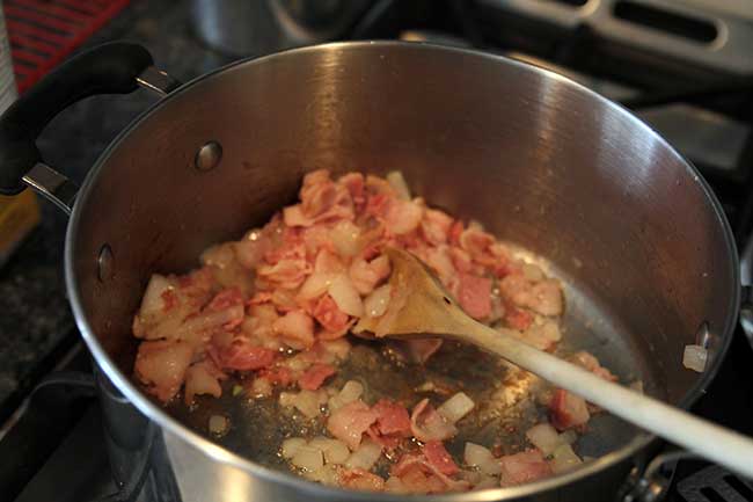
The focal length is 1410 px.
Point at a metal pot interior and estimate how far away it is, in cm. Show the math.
Pixel: (452, 164)
Endpoints: (104, 154), (730, 238)
Size in pixels = √((730 - 104)² + (238 - 154)²) = 632 px
True size ≈ 24.1 cm
Depth = focal length × true size / size in pixels = 1410 × 24.1 / 632 = 53.8 cm
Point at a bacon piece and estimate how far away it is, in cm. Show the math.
Pixel: (162, 366)
Endpoints: (154, 394), (172, 341)
Size in pixels = √((172 - 154)² + (394 - 341)²) = 56 px
True size ≈ 2.0 cm
Depth = focal length × true size / size in pixels = 1410 × 2.0 / 56 = 50.4 cm
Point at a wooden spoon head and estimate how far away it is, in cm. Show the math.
Pixel: (416, 304)
Endpoints: (390, 290), (466, 332)
Size in pixels = √((466 - 390)² + (332 - 290)²) = 87 px
True size ≈ 3.2 cm
Depth = focal length × true size / size in pixels = 1410 × 3.2 / 87 = 51.9 cm
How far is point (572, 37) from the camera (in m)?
0.625
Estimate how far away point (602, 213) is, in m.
0.549
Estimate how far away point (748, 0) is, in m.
0.607
